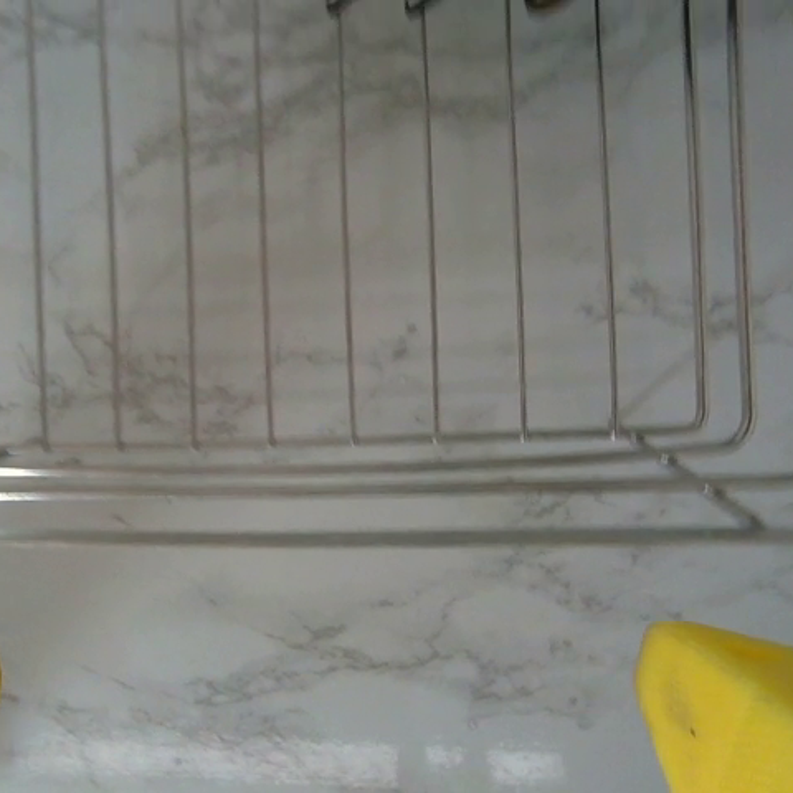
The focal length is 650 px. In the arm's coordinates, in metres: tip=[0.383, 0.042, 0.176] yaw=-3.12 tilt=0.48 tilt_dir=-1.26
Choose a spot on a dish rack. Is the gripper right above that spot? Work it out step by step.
Dish rack: pixel (200, 397)
Going straight down, the gripper lands at: (377, 503)
Gap right in the image ≈ -0.073 m
Gap up in the image ≈ 0.043 m
Image right, in the arm's axes = (cos(yaw), sin(yaw)) = (cos(-3.12), sin(-3.12)) = (-1.000, -0.022)
Image up, in the arm's axes = (-sin(yaw), cos(yaw)) = (0.022, -1.000)
Move = gap right × image right + gap up × image up = -0.073 × (-1.000, -0.022) + 0.043 × (0.022, -1.000) = (0.074, -0.041) m
New position = tip + move = (0.383, 0.042) + (0.074, -0.041) = (0.457, 0.001) m
Length of the move = √(0.074² + (-0.041)²) = 0.085 m
Lined up (within 0.02 m)? 0.085 ≥ 0.02, so no
